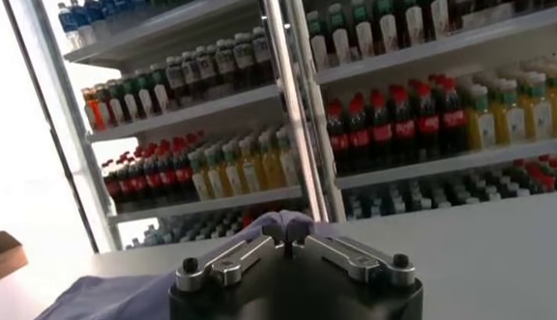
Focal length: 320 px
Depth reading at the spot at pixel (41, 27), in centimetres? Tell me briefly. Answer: It's about 200 cm away.
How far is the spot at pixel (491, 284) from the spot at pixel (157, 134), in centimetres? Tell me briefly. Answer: 154 cm or so.
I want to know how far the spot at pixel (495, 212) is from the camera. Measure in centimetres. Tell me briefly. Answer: Approximately 48 cm.
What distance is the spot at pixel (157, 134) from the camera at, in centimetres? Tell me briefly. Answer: 161 cm, roughly.
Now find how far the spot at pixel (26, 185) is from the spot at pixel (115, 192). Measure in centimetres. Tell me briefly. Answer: roughly 160 cm
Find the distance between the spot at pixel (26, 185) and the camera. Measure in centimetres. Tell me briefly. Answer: Roughly 239 cm.
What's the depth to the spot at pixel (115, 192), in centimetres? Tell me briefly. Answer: That's 135 cm.
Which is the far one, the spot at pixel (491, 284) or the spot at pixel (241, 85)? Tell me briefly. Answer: I'd go with the spot at pixel (241, 85).
